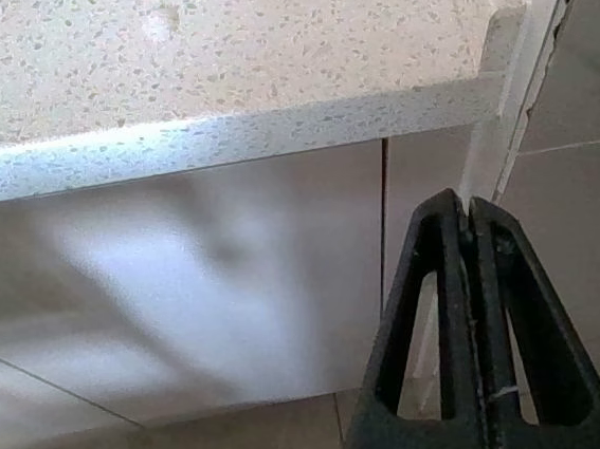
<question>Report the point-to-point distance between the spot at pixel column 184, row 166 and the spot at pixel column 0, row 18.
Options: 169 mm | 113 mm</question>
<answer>113 mm</answer>
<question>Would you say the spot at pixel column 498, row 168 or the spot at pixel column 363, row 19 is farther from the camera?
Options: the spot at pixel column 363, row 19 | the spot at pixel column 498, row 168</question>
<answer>the spot at pixel column 498, row 168</answer>
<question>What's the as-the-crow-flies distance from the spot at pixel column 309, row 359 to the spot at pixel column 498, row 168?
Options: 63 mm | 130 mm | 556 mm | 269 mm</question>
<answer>556 mm</answer>
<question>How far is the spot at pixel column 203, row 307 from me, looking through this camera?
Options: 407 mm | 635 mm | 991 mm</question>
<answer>635 mm</answer>
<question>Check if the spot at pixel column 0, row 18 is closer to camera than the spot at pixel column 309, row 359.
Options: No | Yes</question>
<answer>Yes</answer>
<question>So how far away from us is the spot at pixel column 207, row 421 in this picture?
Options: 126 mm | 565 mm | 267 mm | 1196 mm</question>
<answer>1196 mm</answer>
